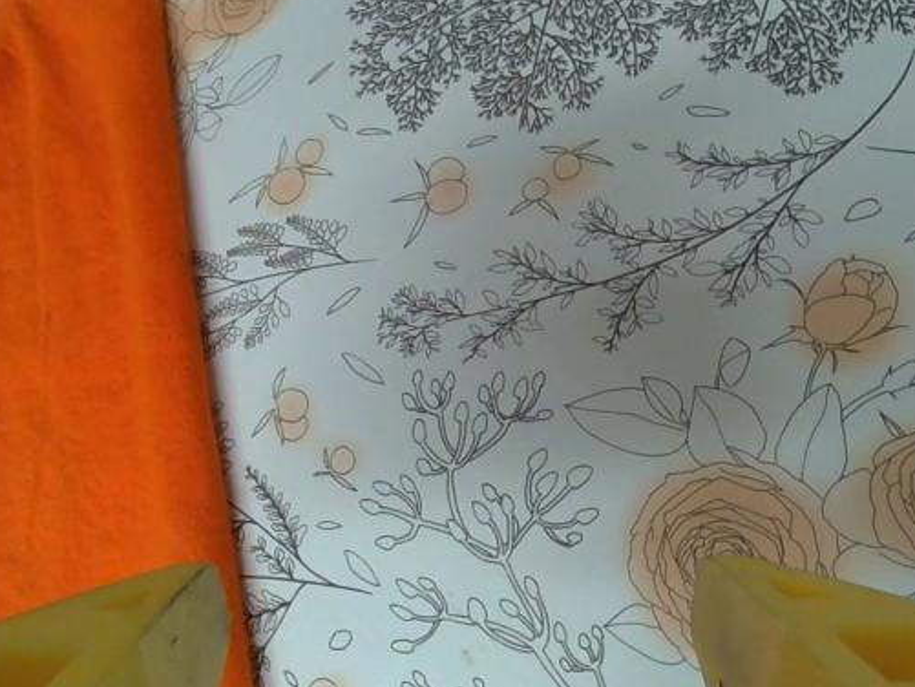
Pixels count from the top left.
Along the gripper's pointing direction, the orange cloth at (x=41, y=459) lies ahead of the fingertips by 9.7 centimeters.
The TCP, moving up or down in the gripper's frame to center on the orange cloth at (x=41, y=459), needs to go 4.9 centimeters down.
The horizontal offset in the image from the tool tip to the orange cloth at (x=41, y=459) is 11.7 centimeters to the left.
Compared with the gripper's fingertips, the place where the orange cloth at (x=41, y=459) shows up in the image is higher.
